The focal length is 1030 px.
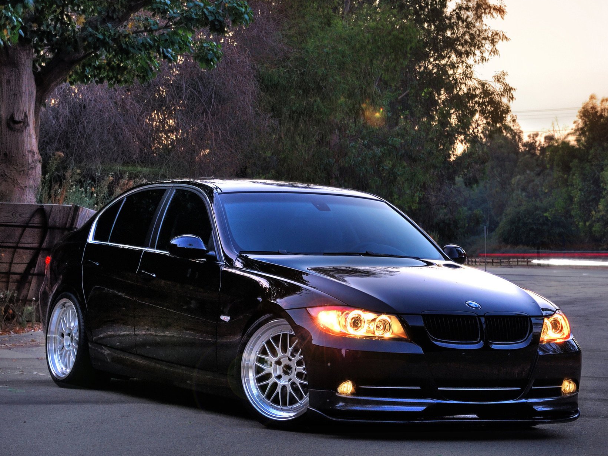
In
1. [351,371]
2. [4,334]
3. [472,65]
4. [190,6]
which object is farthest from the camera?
[472,65]

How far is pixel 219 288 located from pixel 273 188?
1.24 m

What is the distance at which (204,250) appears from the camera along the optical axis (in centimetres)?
690

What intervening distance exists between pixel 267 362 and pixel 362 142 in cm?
3266

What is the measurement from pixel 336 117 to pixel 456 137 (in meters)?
17.1

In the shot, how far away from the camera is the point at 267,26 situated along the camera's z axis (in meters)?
34.9

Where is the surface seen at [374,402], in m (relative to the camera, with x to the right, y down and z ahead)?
(0.41, 1.00, 5.88)

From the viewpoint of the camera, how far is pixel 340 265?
6.62m

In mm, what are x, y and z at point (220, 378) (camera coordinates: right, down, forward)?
(-536, 961, 6576)

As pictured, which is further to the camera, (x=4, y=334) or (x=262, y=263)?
(x=4, y=334)

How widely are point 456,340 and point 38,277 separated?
824 cm

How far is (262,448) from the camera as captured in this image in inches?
222

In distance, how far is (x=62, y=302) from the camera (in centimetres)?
850

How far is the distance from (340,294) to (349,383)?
0.52m

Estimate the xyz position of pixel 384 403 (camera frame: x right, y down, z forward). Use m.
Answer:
(0.46, 1.01, 5.88)

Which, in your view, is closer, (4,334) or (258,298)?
(258,298)

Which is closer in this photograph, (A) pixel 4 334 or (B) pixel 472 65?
(A) pixel 4 334

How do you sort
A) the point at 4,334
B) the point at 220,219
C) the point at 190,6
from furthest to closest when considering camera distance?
the point at 190,6 > the point at 4,334 > the point at 220,219

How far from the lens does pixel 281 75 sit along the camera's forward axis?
112 feet

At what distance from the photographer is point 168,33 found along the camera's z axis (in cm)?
1605

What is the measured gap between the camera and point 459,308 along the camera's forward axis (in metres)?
6.04

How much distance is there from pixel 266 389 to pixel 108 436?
39.1 inches

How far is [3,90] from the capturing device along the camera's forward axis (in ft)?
50.2
